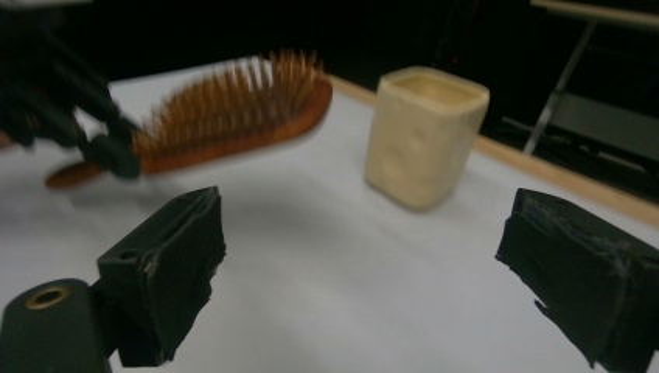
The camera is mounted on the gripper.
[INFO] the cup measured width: 9.4 centimetres.
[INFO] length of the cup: 13.5 centimetres.
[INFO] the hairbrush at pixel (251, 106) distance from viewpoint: 20.8 centimetres.
